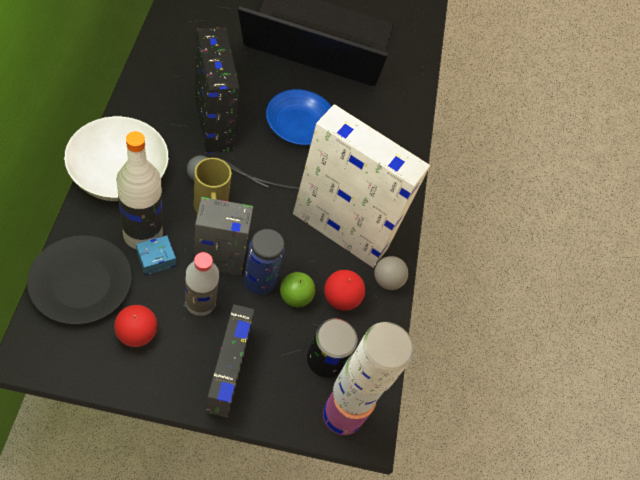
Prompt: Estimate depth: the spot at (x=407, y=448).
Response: The distance from the camera to the spot at (x=407, y=448) is 2.08 m.

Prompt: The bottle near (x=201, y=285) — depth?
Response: Measured from the camera, the bottle near (x=201, y=285) is 1.23 m away.

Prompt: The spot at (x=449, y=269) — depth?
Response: From the viewpoint of this photo, the spot at (x=449, y=269) is 2.42 m away.

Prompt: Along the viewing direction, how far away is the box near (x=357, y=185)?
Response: Relative to the camera, the box near (x=357, y=185) sits at a depth of 1.29 m.

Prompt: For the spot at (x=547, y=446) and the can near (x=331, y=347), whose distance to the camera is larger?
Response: From the camera's viewpoint, the farther of the spot at (x=547, y=446) and the can near (x=331, y=347) is the spot at (x=547, y=446).

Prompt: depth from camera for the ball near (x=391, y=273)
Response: The z-distance from the camera to the ball near (x=391, y=273) is 1.38 m.

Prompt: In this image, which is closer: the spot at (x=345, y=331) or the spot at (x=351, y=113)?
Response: Between the spot at (x=351, y=113) and the spot at (x=345, y=331), the nearer to the camera turns out to be the spot at (x=345, y=331).

